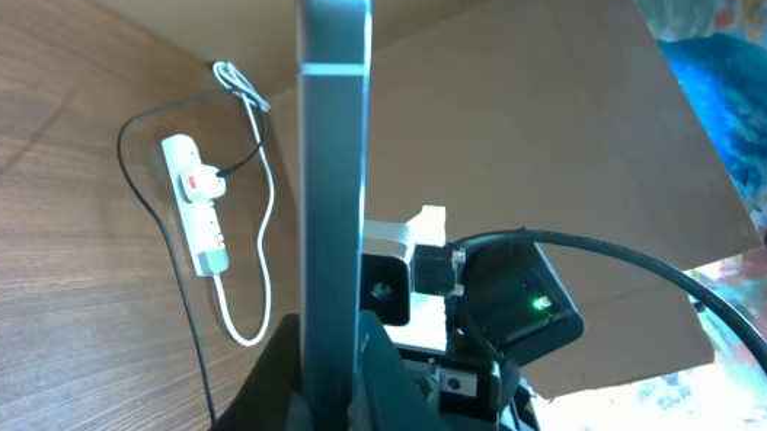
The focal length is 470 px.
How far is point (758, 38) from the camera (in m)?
1.981
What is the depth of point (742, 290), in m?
1.916
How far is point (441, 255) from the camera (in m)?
0.203
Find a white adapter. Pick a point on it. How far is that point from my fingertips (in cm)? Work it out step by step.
Where the fingertips would meet: pixel (325, 336), depth ≈ 9.5 cm
White adapter: pixel (198, 184), depth ≈ 63.2 cm
Forward = object depth - fingertip depth = 63.2 - 9.5 = 53.7 cm
Right of the fingertips ≈ -17.5 cm
Down from the fingertips ≈ -1.5 cm
Distance = √(forward² + right² + down²) = √(53.7² + (-17.5)² + (-1.5)²) = 56.5 cm
